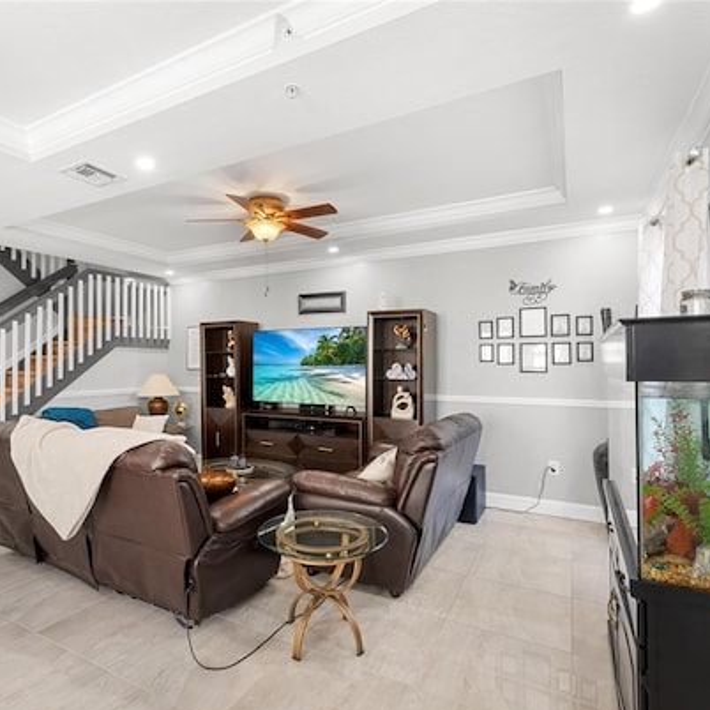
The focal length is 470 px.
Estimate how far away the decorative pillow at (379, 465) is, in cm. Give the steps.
Edges: (358, 474), (393, 474)
Actual size ≈ 22.4 cm
Apparent size = 393 − 358 = 35 px
Distance from the camera = focal length × actual size ÷ apparent size = 470 × 22.4 ÷ 35 = 300.8 cm
